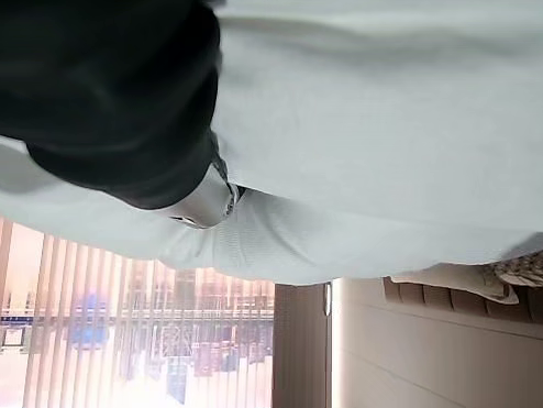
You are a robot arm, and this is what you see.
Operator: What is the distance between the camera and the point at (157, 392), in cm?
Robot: ~178.1 centimeters
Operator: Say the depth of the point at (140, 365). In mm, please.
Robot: ~1766 millimeters
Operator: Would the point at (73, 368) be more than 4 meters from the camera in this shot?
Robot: no
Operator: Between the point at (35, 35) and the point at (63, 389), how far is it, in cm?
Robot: ~204.5 centimeters
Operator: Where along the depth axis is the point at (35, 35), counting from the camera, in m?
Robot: ~0.107 meters
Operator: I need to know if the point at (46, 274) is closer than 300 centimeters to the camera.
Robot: yes
